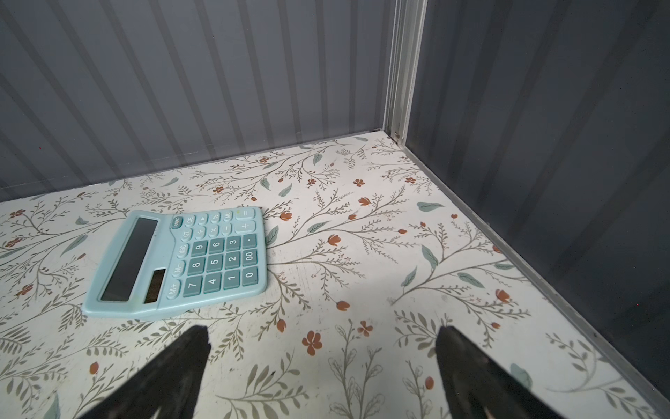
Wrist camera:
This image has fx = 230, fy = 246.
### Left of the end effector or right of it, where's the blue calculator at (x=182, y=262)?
Left.

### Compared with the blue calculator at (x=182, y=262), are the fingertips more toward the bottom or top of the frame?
Bottom.

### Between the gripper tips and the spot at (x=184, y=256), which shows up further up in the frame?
The spot at (x=184, y=256).

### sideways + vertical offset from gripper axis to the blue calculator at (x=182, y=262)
13.7 centimeters left / 6.7 centimeters down.

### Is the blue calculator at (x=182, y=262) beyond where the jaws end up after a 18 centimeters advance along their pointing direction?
No.

